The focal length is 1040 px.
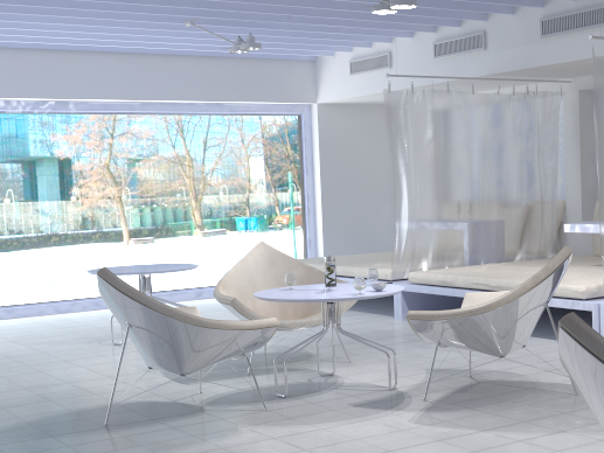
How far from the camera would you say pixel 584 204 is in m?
9.26

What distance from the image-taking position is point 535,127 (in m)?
9.01

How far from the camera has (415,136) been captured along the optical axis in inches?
332

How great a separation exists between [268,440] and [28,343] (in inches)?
156

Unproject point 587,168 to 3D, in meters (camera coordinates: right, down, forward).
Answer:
(2.59, -0.53, 9.27)

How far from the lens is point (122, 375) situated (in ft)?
21.1

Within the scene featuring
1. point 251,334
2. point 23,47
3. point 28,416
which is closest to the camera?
point 251,334

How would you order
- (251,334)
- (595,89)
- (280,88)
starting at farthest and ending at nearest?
(280,88), (595,89), (251,334)

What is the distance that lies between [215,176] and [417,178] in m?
4.58

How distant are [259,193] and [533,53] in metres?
5.27

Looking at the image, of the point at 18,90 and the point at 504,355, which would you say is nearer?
the point at 504,355

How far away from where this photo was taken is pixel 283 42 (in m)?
9.76

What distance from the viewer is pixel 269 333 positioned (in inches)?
202

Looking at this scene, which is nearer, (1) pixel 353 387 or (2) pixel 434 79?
(1) pixel 353 387

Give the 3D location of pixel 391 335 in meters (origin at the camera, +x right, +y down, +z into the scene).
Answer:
(0.66, 0.80, 7.51)

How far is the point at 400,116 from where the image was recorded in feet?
27.3

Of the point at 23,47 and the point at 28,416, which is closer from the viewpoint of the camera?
the point at 28,416

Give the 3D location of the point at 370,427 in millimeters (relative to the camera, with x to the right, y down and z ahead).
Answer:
(314, 917, 4682)

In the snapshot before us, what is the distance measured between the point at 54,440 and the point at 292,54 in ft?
21.4

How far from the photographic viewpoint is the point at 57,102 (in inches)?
392

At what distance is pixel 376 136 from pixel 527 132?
9.31 feet

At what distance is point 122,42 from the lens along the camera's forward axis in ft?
31.8

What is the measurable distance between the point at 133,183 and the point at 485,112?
4785 millimetres
